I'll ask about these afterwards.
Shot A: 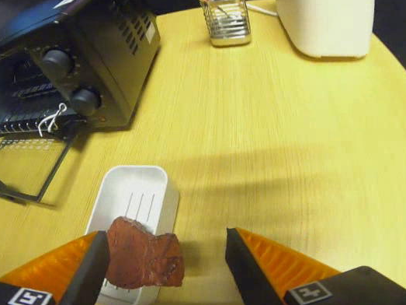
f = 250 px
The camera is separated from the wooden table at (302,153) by ten inches.
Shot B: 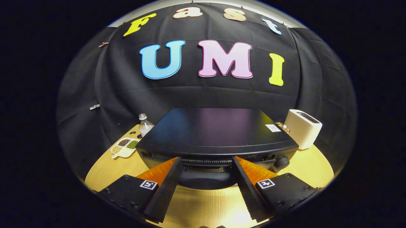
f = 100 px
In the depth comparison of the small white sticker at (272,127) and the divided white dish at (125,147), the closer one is the small white sticker.
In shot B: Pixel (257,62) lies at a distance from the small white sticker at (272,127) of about twenty-three inches.
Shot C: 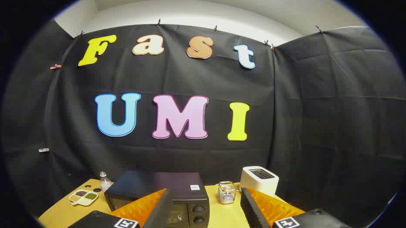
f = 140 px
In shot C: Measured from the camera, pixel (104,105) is thirty inches away.
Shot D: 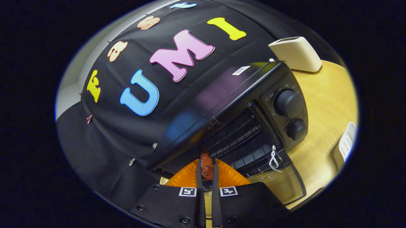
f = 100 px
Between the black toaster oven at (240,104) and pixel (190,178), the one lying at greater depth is the black toaster oven at (240,104).
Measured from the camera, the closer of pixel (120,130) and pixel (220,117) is pixel (220,117).
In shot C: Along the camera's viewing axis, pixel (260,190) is eighteen inches out.
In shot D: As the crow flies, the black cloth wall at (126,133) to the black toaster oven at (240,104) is thirty-six inches.
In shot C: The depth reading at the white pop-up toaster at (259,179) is nineteen inches.
